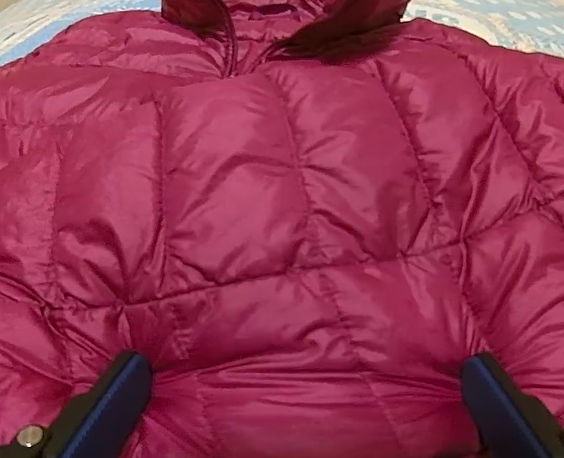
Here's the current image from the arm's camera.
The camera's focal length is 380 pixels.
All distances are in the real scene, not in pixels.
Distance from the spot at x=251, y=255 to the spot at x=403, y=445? About 65 mm.
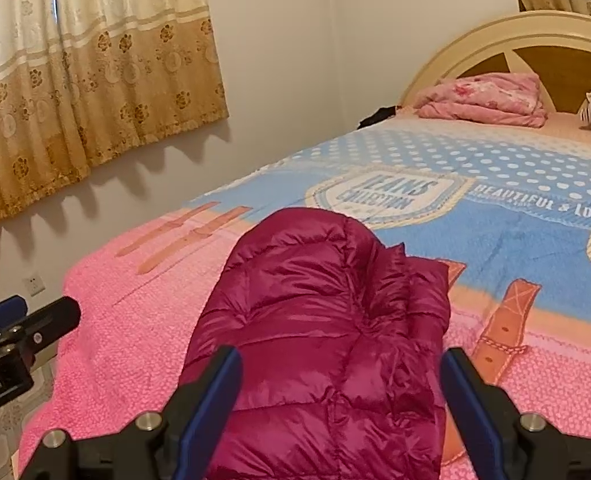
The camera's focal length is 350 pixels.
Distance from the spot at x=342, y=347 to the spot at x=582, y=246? About 418 mm.
